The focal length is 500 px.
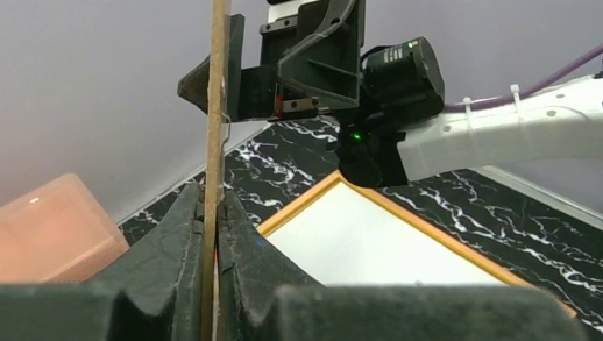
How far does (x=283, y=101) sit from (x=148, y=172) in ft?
2.035

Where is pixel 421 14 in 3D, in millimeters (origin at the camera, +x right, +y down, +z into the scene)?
(224, -297, 984)

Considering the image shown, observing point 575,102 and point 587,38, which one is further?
point 587,38

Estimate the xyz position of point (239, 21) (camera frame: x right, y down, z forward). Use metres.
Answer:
(-0.057, -0.136, 0.449)

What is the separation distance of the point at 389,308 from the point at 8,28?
790 mm

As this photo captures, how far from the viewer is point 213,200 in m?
0.122

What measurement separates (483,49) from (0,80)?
0.817m

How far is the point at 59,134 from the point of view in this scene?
31.32 inches

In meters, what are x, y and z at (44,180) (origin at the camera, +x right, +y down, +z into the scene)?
(-0.440, 0.020, 0.810)

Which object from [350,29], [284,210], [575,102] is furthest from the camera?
[284,210]

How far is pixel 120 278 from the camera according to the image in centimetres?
7.9

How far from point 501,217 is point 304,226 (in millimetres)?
334

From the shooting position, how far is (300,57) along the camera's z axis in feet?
1.160

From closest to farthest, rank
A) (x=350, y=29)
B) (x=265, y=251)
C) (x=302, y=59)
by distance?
(x=265, y=251) < (x=302, y=59) < (x=350, y=29)

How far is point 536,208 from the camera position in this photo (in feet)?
3.099

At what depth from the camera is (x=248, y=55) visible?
1.035 m

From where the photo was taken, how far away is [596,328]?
77.8 cm

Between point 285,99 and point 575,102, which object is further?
point 575,102

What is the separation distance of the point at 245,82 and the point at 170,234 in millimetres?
354

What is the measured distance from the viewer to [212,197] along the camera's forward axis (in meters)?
0.122

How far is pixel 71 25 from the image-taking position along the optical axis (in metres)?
0.730

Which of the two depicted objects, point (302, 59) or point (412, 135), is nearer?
point (302, 59)

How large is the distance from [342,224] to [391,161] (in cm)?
42.5
